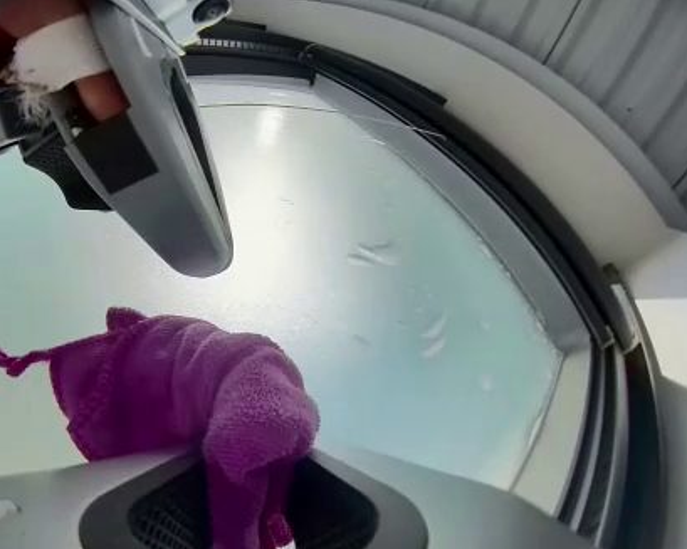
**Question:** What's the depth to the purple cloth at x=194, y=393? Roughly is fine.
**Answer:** 8 cm

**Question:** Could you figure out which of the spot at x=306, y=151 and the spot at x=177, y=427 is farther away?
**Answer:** The spot at x=306, y=151

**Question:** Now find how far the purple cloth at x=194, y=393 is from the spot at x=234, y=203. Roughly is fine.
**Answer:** 18 cm

